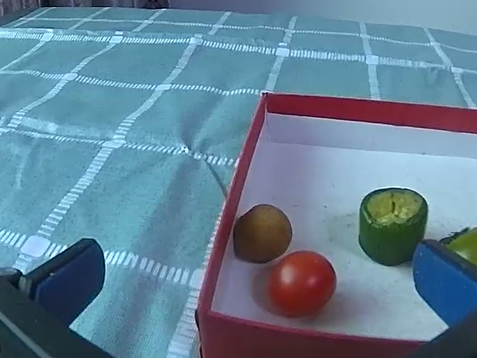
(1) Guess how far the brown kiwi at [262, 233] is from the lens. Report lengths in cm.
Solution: The distance between the lens and the brown kiwi at [262, 233] is 21.0 cm.
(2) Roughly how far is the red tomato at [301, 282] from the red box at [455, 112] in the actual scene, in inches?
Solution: Measured point to point, the red tomato at [301, 282] and the red box at [455, 112] are 7.2 in apart.
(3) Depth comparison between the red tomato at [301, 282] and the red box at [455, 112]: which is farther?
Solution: Ranking the red tomato at [301, 282] and the red box at [455, 112] by depth, the farther comes out as the red box.
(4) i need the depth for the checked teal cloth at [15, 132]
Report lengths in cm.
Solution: The z-distance from the camera to the checked teal cloth at [15, 132] is 32.1 cm.
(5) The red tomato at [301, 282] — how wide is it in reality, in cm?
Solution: The red tomato at [301, 282] has a width of 2.8 cm.
